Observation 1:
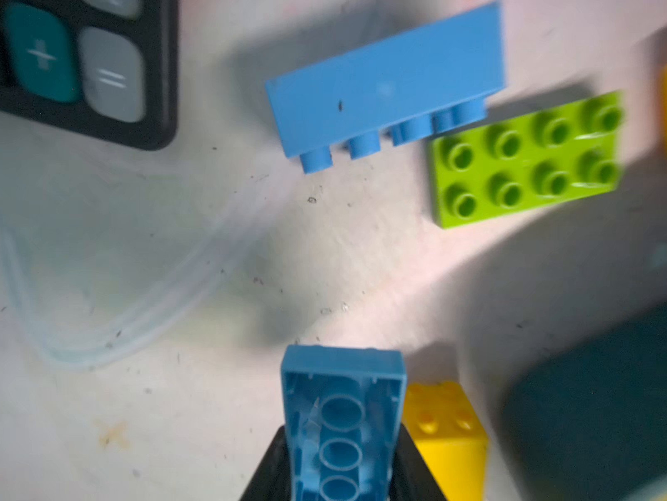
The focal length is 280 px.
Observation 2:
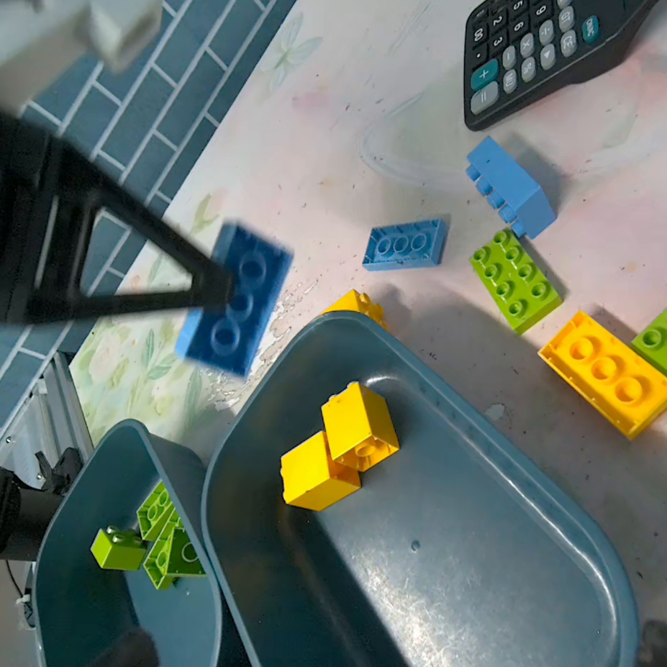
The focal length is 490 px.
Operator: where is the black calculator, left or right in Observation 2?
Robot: Right
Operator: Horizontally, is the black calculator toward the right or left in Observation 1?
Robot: Left
